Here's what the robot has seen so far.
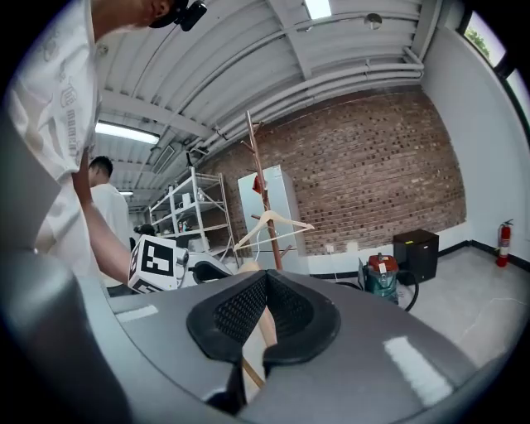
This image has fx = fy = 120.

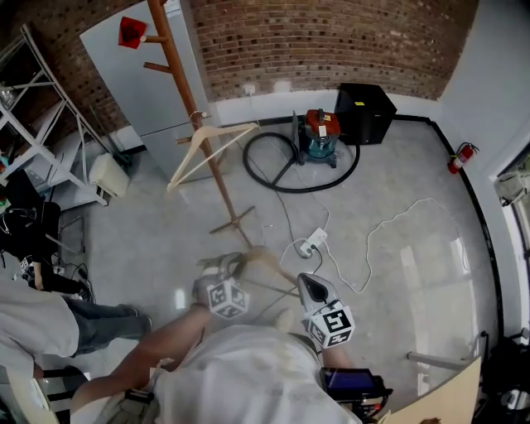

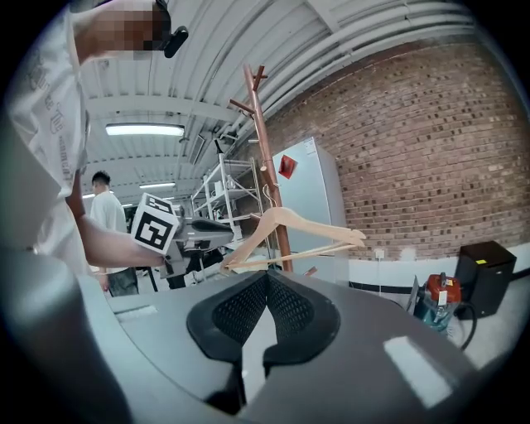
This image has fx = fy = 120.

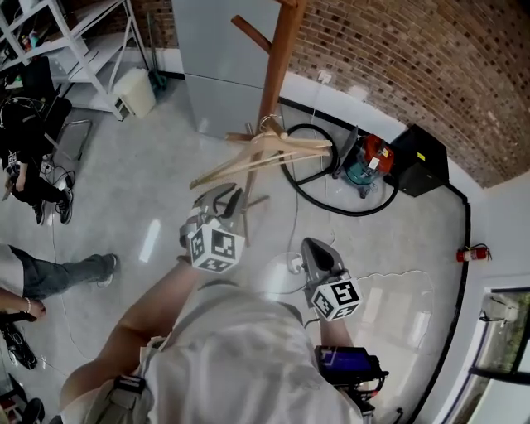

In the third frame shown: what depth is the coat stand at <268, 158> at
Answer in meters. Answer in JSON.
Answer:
{"value_m": 0.37}
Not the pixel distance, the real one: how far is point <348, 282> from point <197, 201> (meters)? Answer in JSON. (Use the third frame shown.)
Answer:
{"value_m": 4.76}
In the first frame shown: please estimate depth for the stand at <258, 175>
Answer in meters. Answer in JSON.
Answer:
{"value_m": 0.66}
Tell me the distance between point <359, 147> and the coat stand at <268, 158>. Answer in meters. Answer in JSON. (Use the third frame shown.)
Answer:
{"value_m": 1.17}
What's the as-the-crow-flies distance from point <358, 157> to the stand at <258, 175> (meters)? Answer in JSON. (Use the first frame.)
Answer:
{"value_m": 1.43}
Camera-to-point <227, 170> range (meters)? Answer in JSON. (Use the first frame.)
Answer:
{"value_m": 2.24}
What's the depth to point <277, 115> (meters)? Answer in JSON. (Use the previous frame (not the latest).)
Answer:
{"value_m": 1.64}
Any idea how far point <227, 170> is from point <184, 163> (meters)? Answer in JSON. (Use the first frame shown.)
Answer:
{"value_m": 1.26}
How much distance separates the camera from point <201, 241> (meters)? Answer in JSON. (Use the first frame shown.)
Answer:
{"value_m": 1.87}
